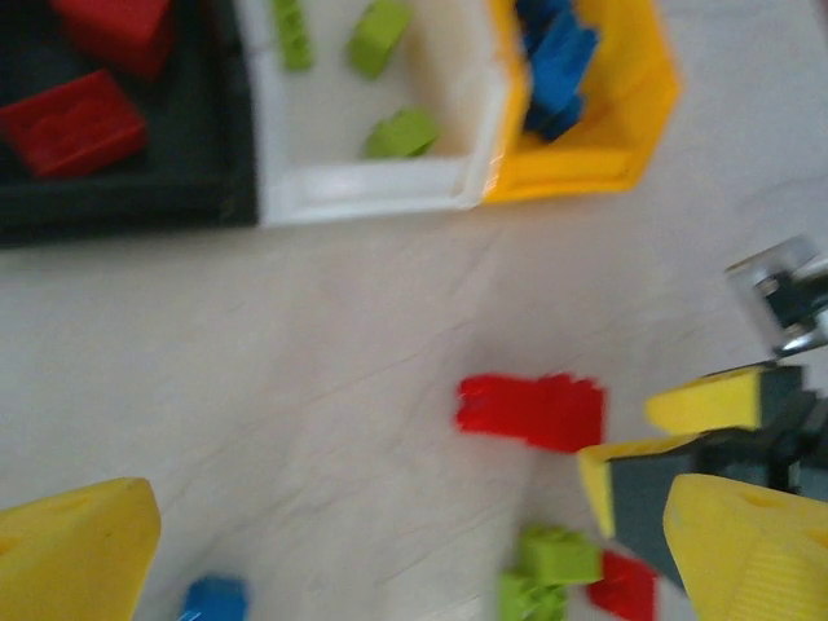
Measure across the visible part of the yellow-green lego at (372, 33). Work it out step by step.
True span ~ 2.3 cm
Opposite edges: (358, 25), (395, 46)
Span in the image = sqrt((395 - 358)**2 + (46 - 25)**2) = 43 px
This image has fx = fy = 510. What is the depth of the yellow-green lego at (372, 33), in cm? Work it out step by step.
Distance = focal length * true span / span in the image = 510 * 2.3 / 43 = 27.3 cm
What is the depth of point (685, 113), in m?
0.411
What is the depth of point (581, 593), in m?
0.294
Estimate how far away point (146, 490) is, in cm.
9.1
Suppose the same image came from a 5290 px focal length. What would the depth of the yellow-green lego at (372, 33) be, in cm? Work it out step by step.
Distance = focal length * true span / span in the image = 5290 * 2.3 / 43 = 283.0 cm
